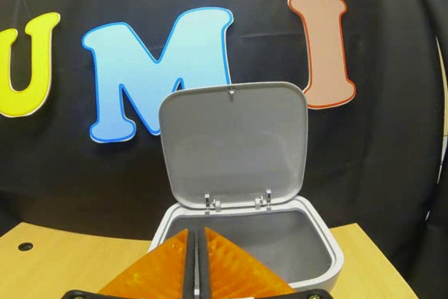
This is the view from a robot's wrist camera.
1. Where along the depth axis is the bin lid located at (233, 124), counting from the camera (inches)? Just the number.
12.2
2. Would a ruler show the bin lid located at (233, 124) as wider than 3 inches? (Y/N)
Y
